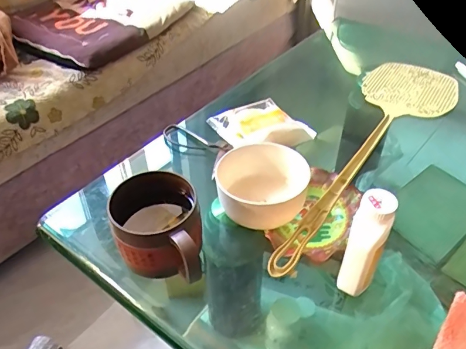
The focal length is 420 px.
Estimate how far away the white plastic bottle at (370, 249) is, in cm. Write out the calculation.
Opposite edges: (384, 189), (346, 293)
Real size ≈ 10.6 cm
Size in the image = √((384 - 346)² + (293 - 189)²) = 111 px
Distance from the camera = focal length × real size / size in the image = 420 × 10.6 / 111 = 40.1 cm
